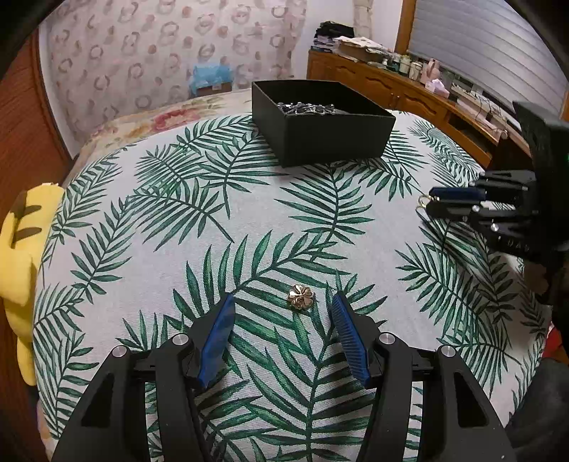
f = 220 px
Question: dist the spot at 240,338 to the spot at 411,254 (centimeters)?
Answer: about 14.1 cm

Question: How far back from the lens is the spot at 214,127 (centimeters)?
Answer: about 24.5 cm

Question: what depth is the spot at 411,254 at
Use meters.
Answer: about 0.156 m

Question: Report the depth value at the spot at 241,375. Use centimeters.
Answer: about 10.3 cm

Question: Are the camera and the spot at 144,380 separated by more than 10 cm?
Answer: no

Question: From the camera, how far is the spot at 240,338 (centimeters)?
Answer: about 11.6 cm

